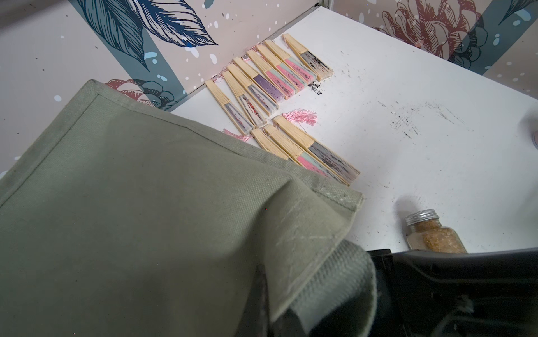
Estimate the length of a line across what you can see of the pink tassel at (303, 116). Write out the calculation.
Physical span ~ 7.2 cm
Edges: (286, 113), (316, 119)
Span in pixels = sqrt((316 - 286)**2 + (119 - 113)**2) = 31 px
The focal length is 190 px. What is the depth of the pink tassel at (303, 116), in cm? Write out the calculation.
Depth = focal length * physical span / span in pixels = 190 * 7.2 / 31 = 44.1 cm
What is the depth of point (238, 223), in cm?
11.5
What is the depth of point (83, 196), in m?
0.149
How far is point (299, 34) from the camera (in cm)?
57.6
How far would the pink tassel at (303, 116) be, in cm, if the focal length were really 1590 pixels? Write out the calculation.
Depth = focal length * physical span / span in pixels = 1590 * 7.2 / 31 = 369.3 cm
